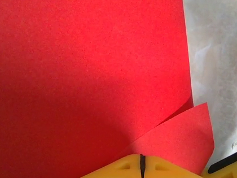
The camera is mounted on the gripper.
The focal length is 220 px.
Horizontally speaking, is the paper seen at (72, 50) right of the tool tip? No
